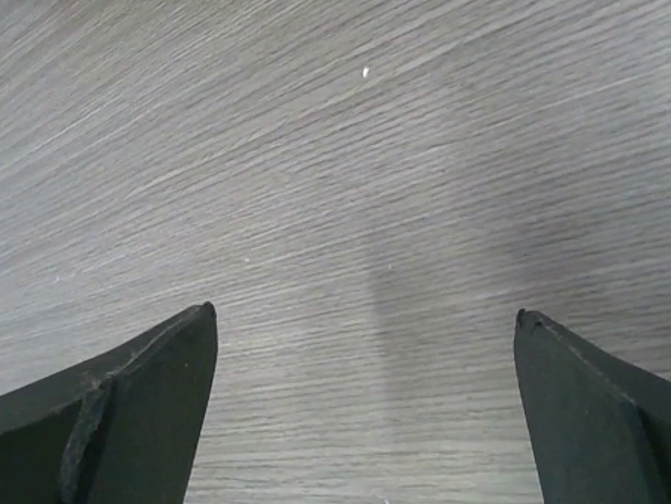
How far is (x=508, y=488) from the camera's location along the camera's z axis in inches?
7.08

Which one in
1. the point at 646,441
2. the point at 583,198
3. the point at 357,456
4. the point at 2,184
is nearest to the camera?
the point at 646,441

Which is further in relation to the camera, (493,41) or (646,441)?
(493,41)

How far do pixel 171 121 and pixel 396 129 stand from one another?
124 millimetres

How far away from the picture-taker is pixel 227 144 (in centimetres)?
25.7

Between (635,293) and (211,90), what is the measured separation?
19.4cm

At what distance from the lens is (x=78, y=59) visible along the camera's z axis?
329 millimetres

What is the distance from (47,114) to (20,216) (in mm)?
64

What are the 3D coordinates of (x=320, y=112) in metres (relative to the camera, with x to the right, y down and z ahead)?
(-0.005, -0.054, 0.228)

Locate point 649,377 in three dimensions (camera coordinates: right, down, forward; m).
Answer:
(0.052, 0.021, 0.094)

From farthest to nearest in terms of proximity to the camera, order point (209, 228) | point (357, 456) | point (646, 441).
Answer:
point (209, 228)
point (357, 456)
point (646, 441)

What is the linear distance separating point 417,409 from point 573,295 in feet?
0.217

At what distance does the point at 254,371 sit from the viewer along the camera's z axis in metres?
0.245

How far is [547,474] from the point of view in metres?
0.118

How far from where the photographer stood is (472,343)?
18.8 cm

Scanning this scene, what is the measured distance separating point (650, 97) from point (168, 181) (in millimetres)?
207

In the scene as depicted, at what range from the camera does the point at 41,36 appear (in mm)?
352

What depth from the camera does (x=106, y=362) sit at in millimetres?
104

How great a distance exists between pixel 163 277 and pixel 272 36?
121mm

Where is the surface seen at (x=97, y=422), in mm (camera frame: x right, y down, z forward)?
(-35, 25, 89)

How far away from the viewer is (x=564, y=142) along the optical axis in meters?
0.172

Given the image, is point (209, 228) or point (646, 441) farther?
point (209, 228)

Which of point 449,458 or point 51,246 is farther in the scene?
point 51,246
